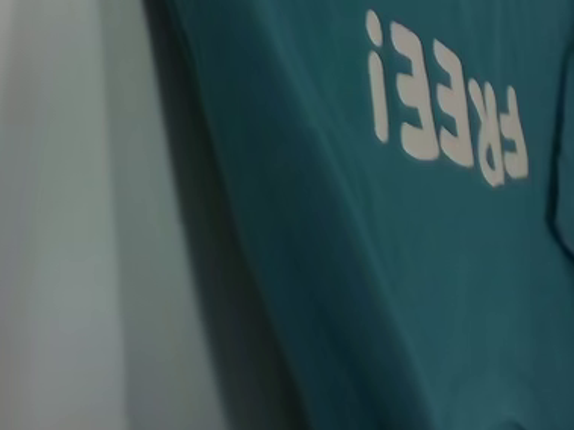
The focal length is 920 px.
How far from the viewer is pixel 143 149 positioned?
0.221 m

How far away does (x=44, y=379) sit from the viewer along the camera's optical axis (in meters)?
0.184

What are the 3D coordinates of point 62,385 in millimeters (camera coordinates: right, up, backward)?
(-46, -35, -188)

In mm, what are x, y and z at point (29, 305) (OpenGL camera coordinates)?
(-52, -18, -184)

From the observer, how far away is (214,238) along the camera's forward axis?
240mm

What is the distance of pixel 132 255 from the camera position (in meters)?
0.212

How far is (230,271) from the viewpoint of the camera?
244 mm

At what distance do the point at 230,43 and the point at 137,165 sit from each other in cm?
3.7

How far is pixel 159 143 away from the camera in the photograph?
0.227 meters

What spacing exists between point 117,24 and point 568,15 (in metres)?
0.406

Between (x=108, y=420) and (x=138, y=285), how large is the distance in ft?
0.104

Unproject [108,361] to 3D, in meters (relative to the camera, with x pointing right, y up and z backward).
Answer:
(-0.039, -0.032, -0.199)

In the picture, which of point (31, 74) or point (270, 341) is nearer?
point (31, 74)

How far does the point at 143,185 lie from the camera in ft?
0.718

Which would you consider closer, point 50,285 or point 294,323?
point 50,285

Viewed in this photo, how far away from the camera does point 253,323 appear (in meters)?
0.249

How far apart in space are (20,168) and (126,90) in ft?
0.136

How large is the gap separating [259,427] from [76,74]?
10.3 cm

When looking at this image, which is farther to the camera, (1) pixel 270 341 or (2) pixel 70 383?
(1) pixel 270 341

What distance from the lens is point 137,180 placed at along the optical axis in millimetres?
217

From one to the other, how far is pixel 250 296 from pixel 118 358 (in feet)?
0.181
